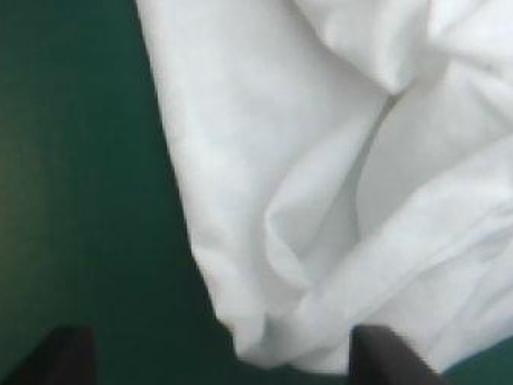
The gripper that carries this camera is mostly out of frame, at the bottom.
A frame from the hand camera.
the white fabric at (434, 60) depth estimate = 0.184 meters
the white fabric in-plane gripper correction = 0.051 meters right; 0.034 meters up
